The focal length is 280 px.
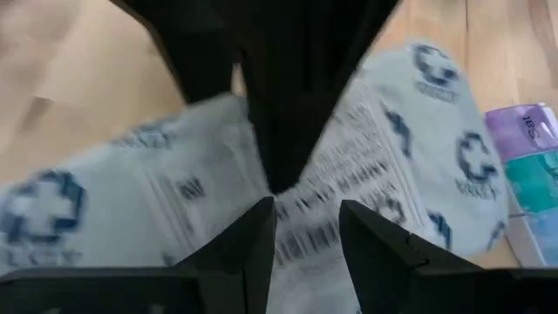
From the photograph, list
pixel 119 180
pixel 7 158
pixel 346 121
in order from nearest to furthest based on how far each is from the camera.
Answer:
pixel 119 180 < pixel 346 121 < pixel 7 158

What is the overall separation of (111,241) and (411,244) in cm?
9.7

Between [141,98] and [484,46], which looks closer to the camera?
[141,98]

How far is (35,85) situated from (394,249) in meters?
0.231

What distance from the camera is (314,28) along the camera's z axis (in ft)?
0.201

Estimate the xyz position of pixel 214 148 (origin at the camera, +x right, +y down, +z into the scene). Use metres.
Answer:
(-0.028, -0.005, 0.118)

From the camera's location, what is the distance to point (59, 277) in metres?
0.034

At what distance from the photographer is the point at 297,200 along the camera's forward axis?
0.118 meters

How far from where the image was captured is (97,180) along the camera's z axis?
0.335 ft

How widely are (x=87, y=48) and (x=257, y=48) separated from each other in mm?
194

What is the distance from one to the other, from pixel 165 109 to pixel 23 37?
0.110 m

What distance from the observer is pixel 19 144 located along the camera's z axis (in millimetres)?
166

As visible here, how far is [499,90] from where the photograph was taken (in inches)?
10.37

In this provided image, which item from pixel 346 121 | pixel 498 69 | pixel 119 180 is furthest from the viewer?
pixel 498 69

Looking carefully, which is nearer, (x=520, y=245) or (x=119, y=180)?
(x=119, y=180)

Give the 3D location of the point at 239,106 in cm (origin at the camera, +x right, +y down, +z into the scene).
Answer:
(-1.8, -2.3, 12.3)

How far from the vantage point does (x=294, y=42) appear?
2.46 inches

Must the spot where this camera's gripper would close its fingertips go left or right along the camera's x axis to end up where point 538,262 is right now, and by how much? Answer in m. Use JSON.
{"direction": "right", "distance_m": 0.152}

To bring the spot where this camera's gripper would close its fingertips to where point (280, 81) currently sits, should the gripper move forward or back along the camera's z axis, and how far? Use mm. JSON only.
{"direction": "back", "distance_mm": 37}

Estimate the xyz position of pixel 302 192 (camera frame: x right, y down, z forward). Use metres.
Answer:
(0.009, 0.013, 0.119)

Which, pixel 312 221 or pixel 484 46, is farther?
pixel 484 46

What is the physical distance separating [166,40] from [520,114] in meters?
0.247

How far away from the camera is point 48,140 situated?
170mm

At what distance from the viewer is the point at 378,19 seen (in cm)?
7.2

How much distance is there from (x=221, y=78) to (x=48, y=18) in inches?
6.29

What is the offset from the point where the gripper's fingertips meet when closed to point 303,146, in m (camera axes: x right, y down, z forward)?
(-0.002, -0.024, -0.012)

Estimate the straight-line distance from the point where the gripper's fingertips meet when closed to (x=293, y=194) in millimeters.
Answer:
11
